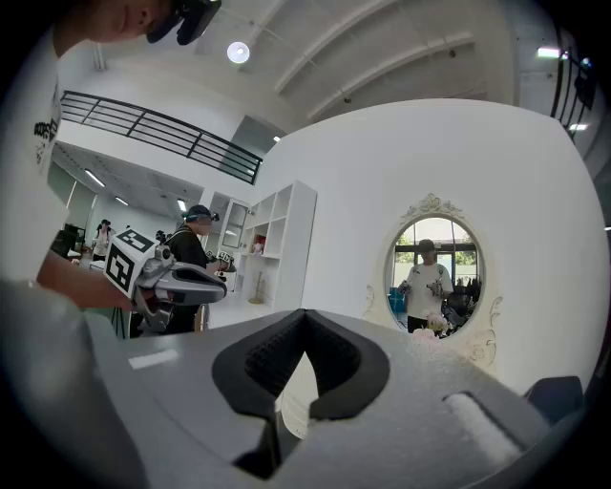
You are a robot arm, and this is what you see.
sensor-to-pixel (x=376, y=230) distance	0.79 m
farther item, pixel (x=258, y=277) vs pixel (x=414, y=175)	Pixel (x=258, y=277)
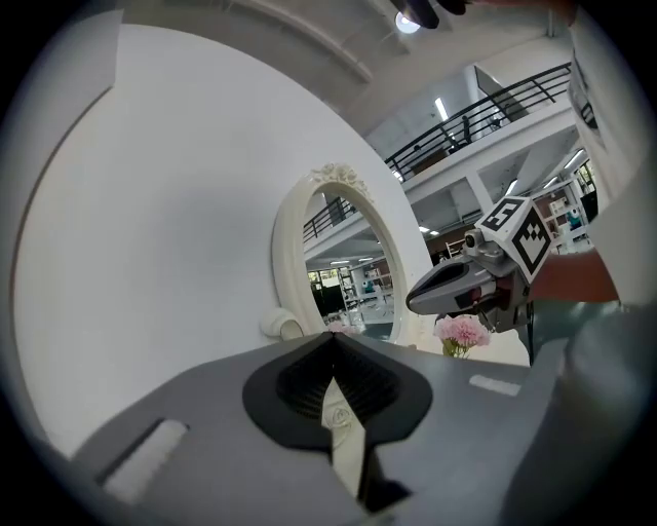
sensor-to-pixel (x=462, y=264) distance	0.17 m
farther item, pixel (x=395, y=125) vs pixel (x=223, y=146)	Pixel (x=395, y=125)
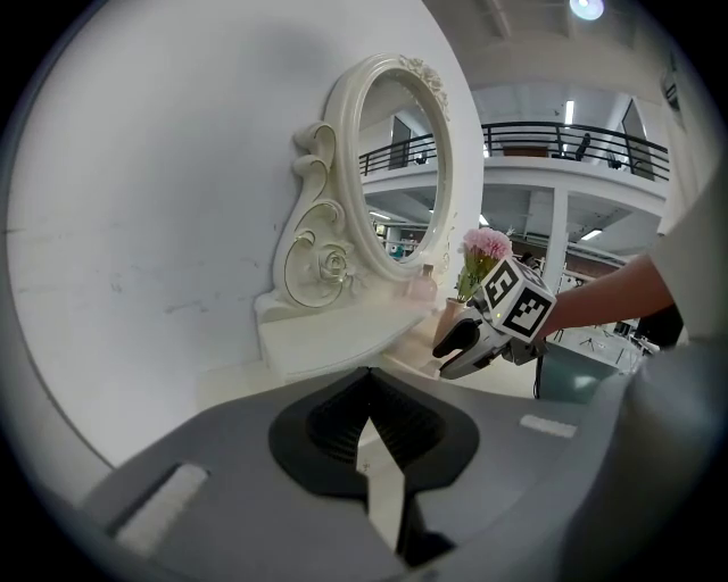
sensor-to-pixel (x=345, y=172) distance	0.25 m
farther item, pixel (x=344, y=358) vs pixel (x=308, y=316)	Pixel (x=308, y=316)
